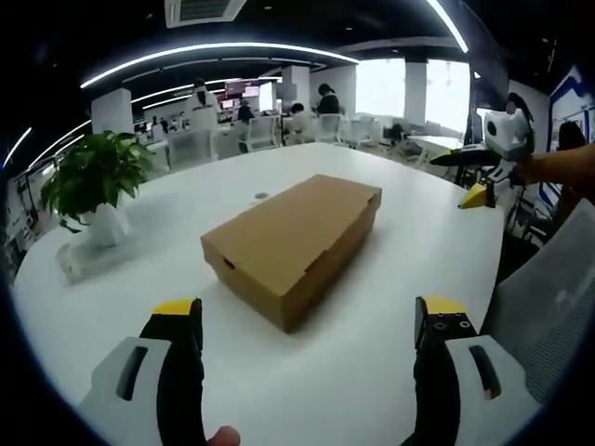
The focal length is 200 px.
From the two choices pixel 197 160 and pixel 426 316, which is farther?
pixel 197 160

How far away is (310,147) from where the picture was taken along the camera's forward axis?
1118mm

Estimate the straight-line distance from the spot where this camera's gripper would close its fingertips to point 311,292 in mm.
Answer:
114

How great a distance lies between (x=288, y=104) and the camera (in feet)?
11.430

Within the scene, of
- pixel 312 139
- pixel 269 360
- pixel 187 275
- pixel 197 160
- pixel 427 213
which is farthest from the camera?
pixel 312 139

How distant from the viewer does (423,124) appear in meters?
3.841

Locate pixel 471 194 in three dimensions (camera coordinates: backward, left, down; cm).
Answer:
(-19.5, -22.1, -2.8)

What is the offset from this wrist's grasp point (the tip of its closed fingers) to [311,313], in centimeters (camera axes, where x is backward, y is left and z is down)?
(-12.0, -0.9, 8.2)

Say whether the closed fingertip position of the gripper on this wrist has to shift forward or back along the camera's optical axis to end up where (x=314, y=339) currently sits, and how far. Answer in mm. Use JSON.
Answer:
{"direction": "forward", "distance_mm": 86}

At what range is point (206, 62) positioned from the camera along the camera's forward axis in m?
3.569

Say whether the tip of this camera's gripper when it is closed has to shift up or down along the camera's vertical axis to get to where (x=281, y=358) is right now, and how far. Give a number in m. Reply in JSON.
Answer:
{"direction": "down", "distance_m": 0.118}

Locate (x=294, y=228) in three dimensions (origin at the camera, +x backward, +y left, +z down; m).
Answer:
(-0.262, 0.017, 0.016)

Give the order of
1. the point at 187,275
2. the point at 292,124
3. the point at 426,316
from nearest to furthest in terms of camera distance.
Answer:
the point at 426,316, the point at 187,275, the point at 292,124

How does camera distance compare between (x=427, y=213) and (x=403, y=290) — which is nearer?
(x=403, y=290)

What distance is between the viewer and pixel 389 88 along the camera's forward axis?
4.133 m

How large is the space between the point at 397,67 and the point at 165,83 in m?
6.642

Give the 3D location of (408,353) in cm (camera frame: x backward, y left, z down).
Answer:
(-17.7, -12.7, 17.2)

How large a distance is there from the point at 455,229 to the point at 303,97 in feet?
22.823

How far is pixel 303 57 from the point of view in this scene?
15.211 ft

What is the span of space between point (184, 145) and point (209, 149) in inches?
10.13

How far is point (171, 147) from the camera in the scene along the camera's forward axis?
1.400 m

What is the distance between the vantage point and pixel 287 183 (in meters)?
0.632

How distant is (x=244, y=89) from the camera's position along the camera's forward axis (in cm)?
281.0

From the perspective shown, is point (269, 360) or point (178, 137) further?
point (178, 137)

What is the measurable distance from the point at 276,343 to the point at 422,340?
0.191 meters

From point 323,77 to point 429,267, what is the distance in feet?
23.428

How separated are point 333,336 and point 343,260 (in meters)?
0.119
